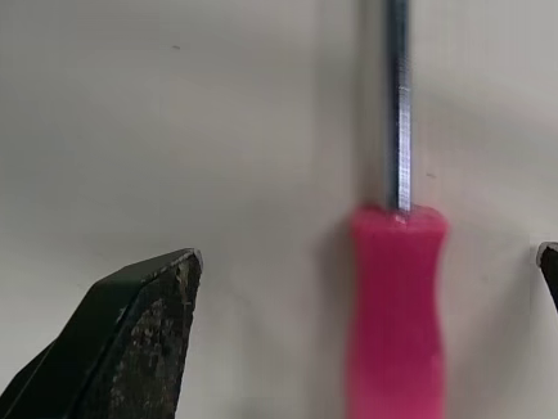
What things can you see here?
A screwdriver-like tool, a pale surface and the dark tips of the gripper.
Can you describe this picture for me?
A tool with a pink handle and a shiny metal shaft lies on a pale surface, between the dark fingers of a gripper.
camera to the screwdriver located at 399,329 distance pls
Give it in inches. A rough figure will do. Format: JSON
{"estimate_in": 4}
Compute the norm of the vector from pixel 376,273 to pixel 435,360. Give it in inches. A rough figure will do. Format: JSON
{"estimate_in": 1}
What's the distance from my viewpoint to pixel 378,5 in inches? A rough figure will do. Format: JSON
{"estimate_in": 3}
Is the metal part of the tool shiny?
Yes, it's shiny.
